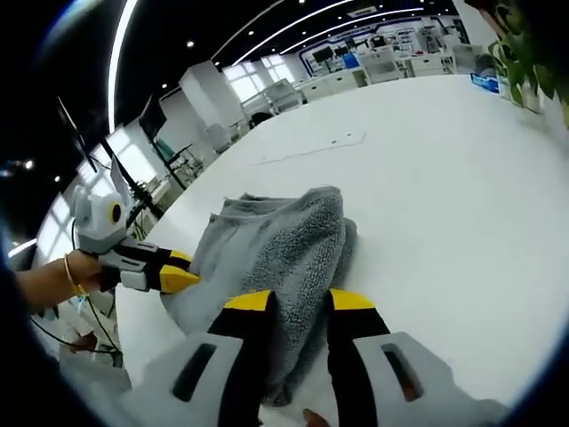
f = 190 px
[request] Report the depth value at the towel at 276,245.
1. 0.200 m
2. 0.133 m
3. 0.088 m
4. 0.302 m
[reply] 2
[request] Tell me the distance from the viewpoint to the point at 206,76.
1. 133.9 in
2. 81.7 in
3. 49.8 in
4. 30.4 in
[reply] 1
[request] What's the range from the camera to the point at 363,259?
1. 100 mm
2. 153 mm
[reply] 2
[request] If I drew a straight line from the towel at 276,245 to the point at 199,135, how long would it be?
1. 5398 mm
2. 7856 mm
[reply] 1
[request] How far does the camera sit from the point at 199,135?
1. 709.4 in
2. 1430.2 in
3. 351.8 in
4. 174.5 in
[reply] 4
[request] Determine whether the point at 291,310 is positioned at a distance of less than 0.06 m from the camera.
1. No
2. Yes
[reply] 1
